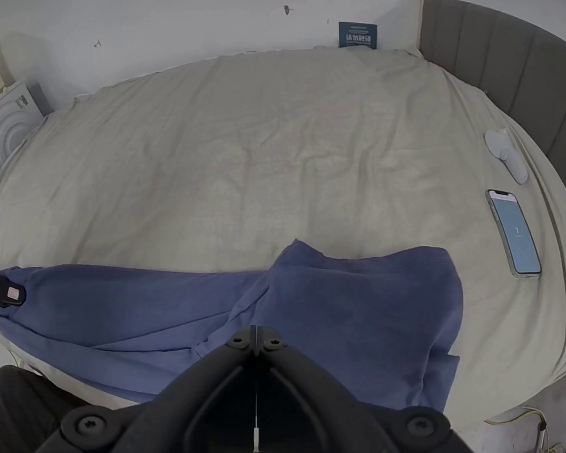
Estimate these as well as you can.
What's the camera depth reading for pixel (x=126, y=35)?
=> 0.742 m
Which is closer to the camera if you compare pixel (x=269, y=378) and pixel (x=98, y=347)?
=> pixel (x=269, y=378)
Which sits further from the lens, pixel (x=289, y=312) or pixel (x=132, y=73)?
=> pixel (x=132, y=73)
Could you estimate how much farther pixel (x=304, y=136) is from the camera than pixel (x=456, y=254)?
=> 0.137 m
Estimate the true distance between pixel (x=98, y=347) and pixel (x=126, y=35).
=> 1.330 m
